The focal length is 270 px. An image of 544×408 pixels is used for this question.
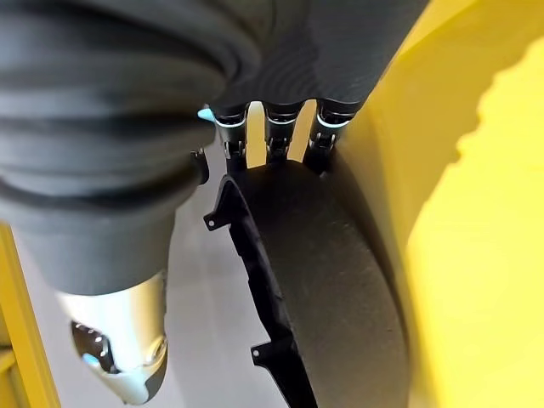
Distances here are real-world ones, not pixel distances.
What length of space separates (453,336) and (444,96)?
0.305 ft

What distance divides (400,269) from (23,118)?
0.12 m

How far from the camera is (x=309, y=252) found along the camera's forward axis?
0.330 feet

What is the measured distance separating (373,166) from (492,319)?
72mm

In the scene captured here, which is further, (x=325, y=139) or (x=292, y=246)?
(x=325, y=139)

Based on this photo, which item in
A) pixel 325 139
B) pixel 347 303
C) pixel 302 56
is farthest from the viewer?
pixel 325 139

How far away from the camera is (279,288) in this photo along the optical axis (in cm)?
9.2

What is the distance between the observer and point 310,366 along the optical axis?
3.41 inches

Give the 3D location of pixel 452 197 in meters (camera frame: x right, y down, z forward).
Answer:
(0.075, -0.008, 0.104)

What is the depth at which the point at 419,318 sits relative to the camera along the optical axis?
4.19 inches

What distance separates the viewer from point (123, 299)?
0.07m

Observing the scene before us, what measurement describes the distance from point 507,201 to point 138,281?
128mm

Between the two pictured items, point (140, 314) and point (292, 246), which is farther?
point (292, 246)

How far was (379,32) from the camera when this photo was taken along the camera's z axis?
0.07 m

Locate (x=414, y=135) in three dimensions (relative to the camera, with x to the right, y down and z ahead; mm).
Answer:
(63, -33, 110)

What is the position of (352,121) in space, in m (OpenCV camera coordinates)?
(0.042, -0.043, 0.122)

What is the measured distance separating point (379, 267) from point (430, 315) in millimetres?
26

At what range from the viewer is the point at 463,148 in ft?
0.34

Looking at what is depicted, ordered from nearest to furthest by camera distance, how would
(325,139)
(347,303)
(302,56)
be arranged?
1. (302,56)
2. (347,303)
3. (325,139)

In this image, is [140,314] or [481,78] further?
[481,78]

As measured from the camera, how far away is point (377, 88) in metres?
0.12

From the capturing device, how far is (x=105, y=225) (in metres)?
0.06

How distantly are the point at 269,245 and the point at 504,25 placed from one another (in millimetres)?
123
